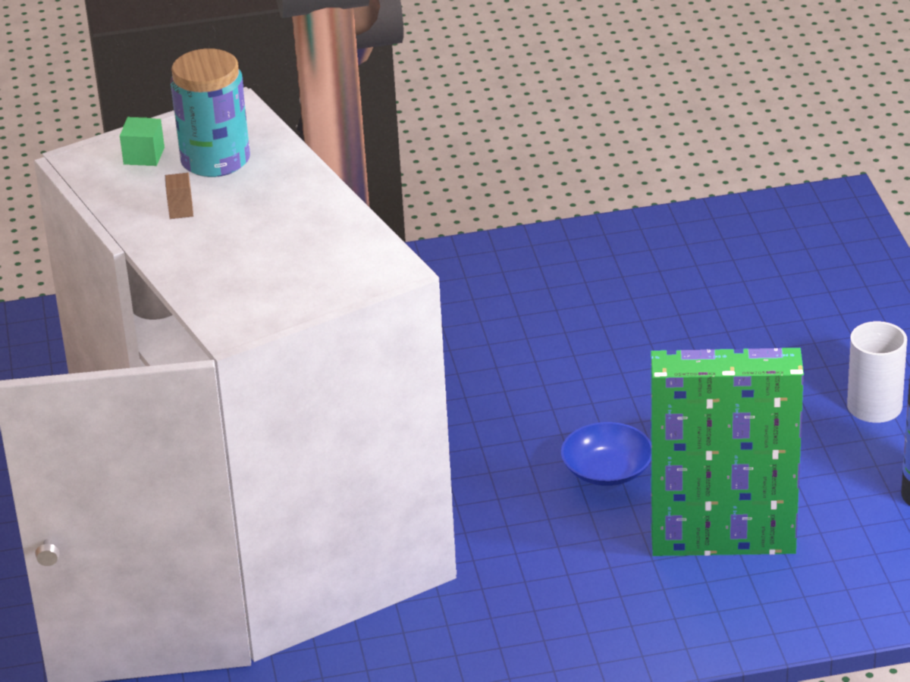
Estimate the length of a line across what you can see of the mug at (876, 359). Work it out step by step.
Actual span ≈ 13.2 cm
Opposite edges: (873, 421), (879, 322)
Span in pixels = √((879 − 873)² + (421 − 322)²) = 99 px
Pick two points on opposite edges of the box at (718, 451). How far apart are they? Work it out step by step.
Actual span ≈ 18.0 cm
Opposite edges: (651, 452), (800, 451)
Span in pixels = √((800 − 651)² + (452 − 451)²) = 149 px
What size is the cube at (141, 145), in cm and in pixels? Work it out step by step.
Actual span ≈ 5.8 cm
Opposite edges: (141, 117), (141, 164)
Span in pixels = 164 − 117 = 47 px
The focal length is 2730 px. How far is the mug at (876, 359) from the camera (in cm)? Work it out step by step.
Distance = focal length × actual span ÷ span in pixels = 2730 × 13.2 ÷ 99 = 364.0 cm
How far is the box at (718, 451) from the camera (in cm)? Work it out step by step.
Distance = focal length × actual span ÷ span in pixels = 2730 × 18.0 ÷ 149 = 329.8 cm
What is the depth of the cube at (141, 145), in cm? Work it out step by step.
Distance = focal length × actual span ÷ span in pixels = 2730 × 5.8 ÷ 47 = 336.9 cm
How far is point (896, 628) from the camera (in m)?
3.31
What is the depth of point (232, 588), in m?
3.23
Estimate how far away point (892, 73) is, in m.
5.81
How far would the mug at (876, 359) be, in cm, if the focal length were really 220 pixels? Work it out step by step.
Distance = focal length × actual span ÷ span in pixels = 220 × 13.2 ÷ 99 = 29.3 cm
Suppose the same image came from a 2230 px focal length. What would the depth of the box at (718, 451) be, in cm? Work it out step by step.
Distance = focal length × actual span ÷ span in pixels = 2230 × 18.0 ÷ 149 = 269.4 cm
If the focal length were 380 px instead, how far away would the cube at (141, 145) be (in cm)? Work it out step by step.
Distance = focal length × actual span ÷ span in pixels = 380 × 5.8 ÷ 47 = 46.9 cm
